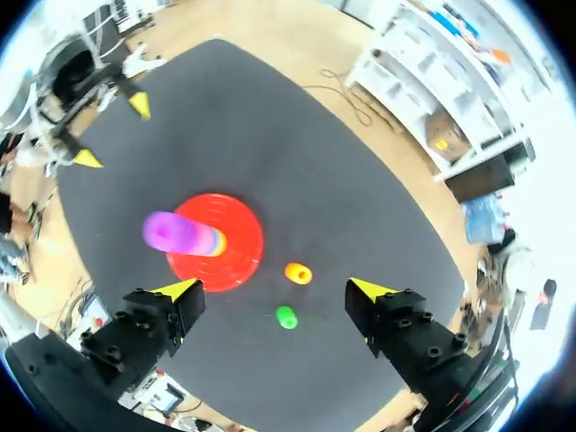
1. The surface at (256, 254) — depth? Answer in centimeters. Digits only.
32.7
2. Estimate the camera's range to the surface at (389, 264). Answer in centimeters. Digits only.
38.7
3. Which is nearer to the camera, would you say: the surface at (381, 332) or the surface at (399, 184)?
surface at (381, 332)
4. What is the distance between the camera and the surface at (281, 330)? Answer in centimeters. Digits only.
33.0
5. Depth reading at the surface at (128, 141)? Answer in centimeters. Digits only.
33.7
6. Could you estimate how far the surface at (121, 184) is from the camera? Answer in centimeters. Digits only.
32.1
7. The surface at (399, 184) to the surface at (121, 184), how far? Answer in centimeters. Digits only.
63.2
